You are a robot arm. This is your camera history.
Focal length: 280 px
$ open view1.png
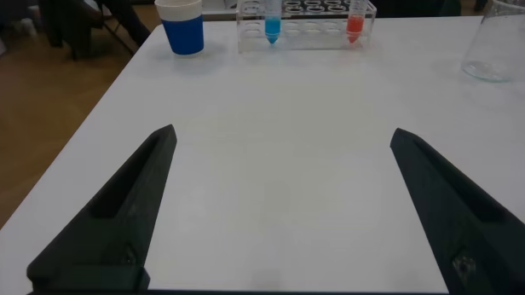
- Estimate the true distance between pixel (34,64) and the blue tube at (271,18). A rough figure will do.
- About 240 cm.
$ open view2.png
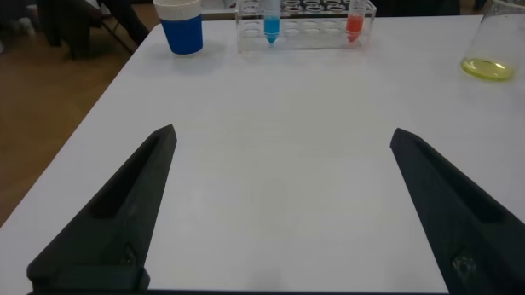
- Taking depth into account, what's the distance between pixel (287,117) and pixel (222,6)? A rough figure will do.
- About 192 cm.
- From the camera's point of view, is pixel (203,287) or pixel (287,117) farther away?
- Pixel (287,117).
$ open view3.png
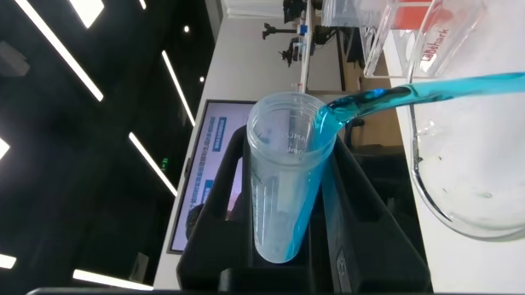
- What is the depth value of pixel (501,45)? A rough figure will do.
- About 20 cm.
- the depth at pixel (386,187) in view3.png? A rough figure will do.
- About 73 cm.
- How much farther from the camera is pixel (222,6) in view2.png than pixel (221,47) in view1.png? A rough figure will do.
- 146 cm.
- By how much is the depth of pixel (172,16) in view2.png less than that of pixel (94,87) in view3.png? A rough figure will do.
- 338 cm.
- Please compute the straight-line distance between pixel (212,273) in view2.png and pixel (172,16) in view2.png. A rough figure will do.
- About 39 cm.
